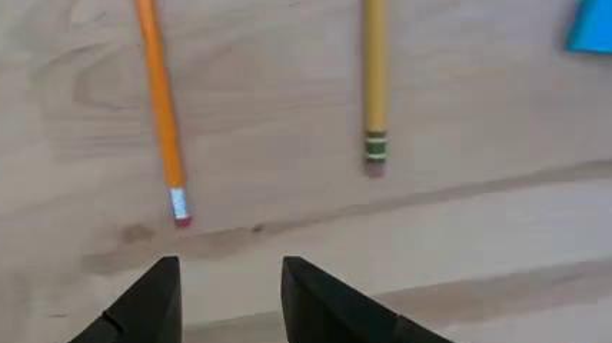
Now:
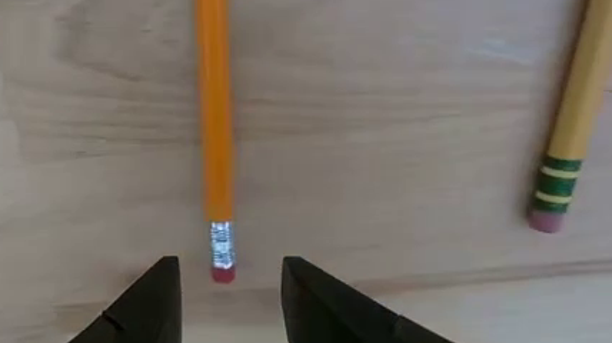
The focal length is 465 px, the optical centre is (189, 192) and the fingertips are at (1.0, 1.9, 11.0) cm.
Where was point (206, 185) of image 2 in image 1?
[165, 167]
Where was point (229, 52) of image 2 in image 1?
[169, 87]
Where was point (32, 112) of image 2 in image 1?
[60, 134]
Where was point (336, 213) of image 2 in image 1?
[248, 178]
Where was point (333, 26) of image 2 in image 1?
[227, 68]
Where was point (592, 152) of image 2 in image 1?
[395, 125]
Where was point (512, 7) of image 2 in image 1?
[325, 47]
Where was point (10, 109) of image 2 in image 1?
[48, 133]
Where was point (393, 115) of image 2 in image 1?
[272, 115]
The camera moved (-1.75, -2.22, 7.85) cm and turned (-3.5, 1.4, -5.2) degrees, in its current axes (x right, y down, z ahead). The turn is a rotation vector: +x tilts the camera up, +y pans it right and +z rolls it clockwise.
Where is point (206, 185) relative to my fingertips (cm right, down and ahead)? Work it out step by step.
Match in image 1: (165, 167)
Lens distortion: small
Corrected for the turn = (165, 167) rotated by (3.5, -1.4, 5.2) degrees = (157, 136)
Parallax in x = 157 − 206 = -49 px
Pixels from centre = 157 − 189 = -32 px
Depth = (focal length × move right − pixels from centre × move ahead) ÷ parallax = (465 × (-1.75) − (-32) × 7.85) ÷ (-49) = (-813.75 − (-251.2)) ÷ (-49) = -562.55 ÷ (-49) = 11.5 cm
Right of the camera = (x − centre x) × depth ÷ focal length = (206 − 189) × 11.5 ÷ 465 = 0.4 cm
Down from the camera = (y − centre y) × depth ÷ focal length = (185 − 192) × 11.5 ÷ 465 = -0.2 cm
Offset = (right, down, depth) − fingertips = (0.4, -0.2, 11.5) − (1.0, 1.9, 11.0) = (-0.6, -2.1, 0.5) cm
Between the fingers? maybe
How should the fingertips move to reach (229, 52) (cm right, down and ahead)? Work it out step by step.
Match in image 1: (169, 87)
Lens distortion: small
Corrected for the turn = (169, 87) rotated by (3.5, -1.4, 5.2) degrees = (168, 55)
Parallax in x = 168 − 229 = -61 px
Pixels from centre = 168 − 189 = -21 px
Depth = (focal length × move right − pixels from centre × move ahead) ÷ parallax = (465 × (-1.75) − (-21) × 7.85) ÷ (-61) = (-813.75 − (-164.85)) ÷ (-61) = -648.9 ÷ (-61) = 10.6 cm
Right of the camera = (x − centre x) × depth ÷ focal length = (229 − 189) × 10.6 ÷ 465 = 0.9 cm
Down from the camera = (y − centre y) × depth ÷ focal length = (52 − 192) × 10.6 ÷ 465 = -3.2 cm
Offset = (right, down, depth) − fingertips = (0.9, -3.2, 10.6) − (1.0, 1.9, 11.0) = (-0.1, -5.1, -0.4) cm
Between the fingers? no
